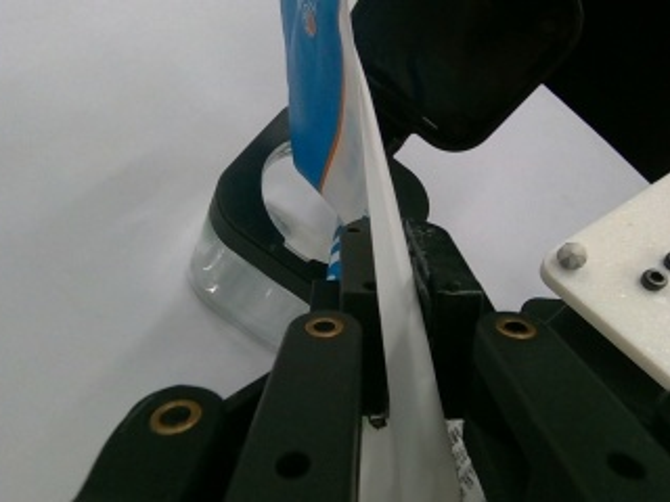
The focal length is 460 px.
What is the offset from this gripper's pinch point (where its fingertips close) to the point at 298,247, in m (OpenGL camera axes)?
(-0.025, 0.003, -0.046)

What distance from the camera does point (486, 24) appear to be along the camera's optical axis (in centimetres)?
16.1

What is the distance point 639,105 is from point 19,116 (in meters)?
0.611

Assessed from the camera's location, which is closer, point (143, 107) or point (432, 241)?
point (432, 241)

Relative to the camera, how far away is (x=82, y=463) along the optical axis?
175 mm

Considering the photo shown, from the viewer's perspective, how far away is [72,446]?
176 mm

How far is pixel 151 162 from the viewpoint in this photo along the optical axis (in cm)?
23.9

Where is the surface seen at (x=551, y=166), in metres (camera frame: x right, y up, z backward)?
(0.185, 0.072, -0.382)

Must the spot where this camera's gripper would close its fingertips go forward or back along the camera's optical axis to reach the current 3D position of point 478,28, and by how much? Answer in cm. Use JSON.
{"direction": "forward", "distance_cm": 5.1}

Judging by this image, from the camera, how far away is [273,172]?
0.199 m

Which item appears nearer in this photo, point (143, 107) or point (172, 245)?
point (172, 245)

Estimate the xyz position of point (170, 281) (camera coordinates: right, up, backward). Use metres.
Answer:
(-0.078, -0.014, -0.217)

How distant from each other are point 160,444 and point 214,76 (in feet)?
0.868

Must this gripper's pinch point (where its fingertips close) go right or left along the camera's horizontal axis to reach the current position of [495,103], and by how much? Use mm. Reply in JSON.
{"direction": "right", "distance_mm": 50}

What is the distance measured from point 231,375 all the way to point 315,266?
0.281 feet

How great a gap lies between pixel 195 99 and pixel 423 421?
0.244 metres

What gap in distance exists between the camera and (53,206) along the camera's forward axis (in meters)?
0.210

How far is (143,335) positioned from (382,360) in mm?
153

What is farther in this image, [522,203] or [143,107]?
[522,203]

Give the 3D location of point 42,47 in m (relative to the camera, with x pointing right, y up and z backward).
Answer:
(-0.154, 0.108, -0.242)

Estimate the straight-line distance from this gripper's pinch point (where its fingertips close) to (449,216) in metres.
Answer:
0.209

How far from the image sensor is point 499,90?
0.171m

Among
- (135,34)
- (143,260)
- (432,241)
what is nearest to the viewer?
(432,241)

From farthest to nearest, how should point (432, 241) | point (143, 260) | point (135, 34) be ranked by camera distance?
point (135, 34)
point (143, 260)
point (432, 241)

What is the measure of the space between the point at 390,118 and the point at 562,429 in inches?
6.44

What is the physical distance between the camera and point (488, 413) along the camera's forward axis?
0.070 m

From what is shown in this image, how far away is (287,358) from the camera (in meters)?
0.066
